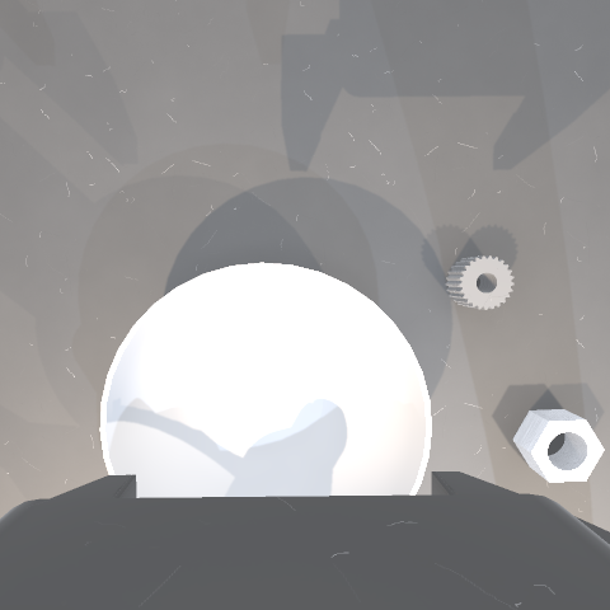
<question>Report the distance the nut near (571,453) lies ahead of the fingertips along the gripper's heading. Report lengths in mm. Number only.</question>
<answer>127</answer>
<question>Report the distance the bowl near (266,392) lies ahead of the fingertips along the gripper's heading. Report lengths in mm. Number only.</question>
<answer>133</answer>
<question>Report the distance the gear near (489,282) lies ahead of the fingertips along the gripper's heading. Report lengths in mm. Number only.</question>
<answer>123</answer>
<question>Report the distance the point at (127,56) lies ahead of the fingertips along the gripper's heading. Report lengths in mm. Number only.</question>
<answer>136</answer>
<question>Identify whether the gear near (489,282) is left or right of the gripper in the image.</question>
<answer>right</answer>
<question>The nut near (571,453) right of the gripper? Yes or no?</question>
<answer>Yes</answer>
